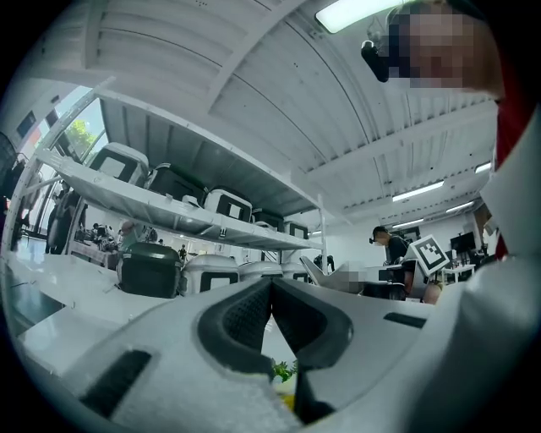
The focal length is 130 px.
what is distance of pixel [256, 145] to the camera
Measure in meters. Return JSON.
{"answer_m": 1.68}

If you measured from the camera, would pixel [271, 139] or pixel [344, 224] be closer? Return JSON.
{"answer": "pixel [271, 139]"}

What's farther from the viewpoint: pixel [349, 205] or pixel [345, 152]? Return JSON.
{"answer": "pixel [349, 205]"}

Given 1.4 metres, is pixel [161, 155] nearer the camera than that? Return JSON.
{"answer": true}

Please give distance of pixel [267, 221] from pixel [161, 155]. Measure in meters. Return JSON.
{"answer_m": 0.91}

Give the 3D distance separating pixel [256, 145] and pixel [271, 139]. Measure in meters. Return JSON.
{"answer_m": 0.25}

